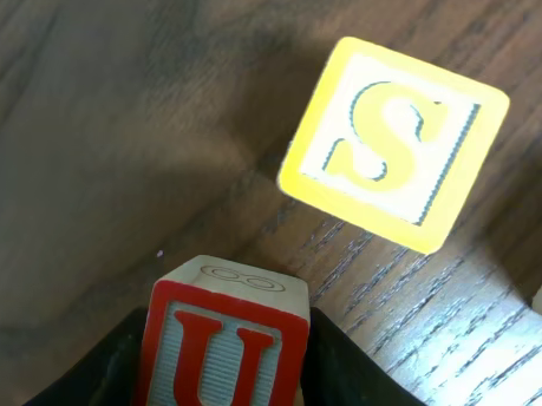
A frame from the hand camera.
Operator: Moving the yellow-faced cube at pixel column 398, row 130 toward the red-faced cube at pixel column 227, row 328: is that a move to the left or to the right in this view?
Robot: Left
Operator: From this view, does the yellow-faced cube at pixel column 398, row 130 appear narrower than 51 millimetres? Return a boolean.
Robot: True
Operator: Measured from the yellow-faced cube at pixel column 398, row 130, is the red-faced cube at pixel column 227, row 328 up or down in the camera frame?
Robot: Down
